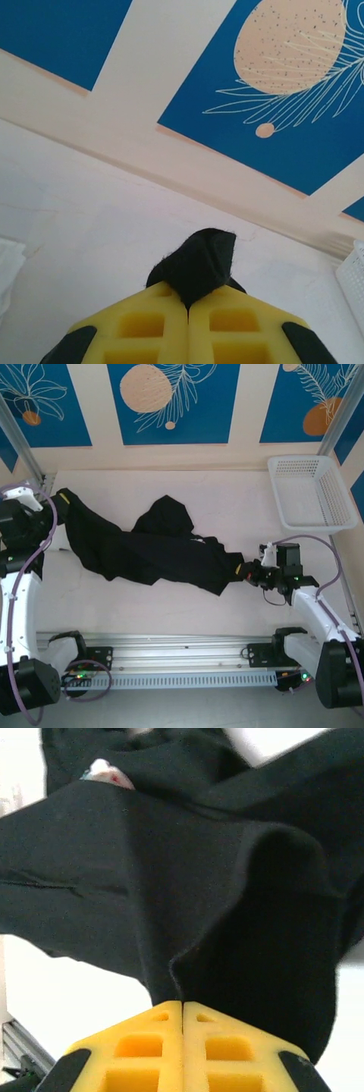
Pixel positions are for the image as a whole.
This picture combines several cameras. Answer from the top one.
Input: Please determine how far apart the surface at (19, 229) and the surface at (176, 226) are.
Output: 10.9 in
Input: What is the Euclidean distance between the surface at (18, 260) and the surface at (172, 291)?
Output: 13.3 in
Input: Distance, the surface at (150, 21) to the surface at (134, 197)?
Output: 11.9 in
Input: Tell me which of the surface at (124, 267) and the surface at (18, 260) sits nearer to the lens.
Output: The surface at (18, 260)
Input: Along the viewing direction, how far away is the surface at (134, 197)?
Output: 22.5 in
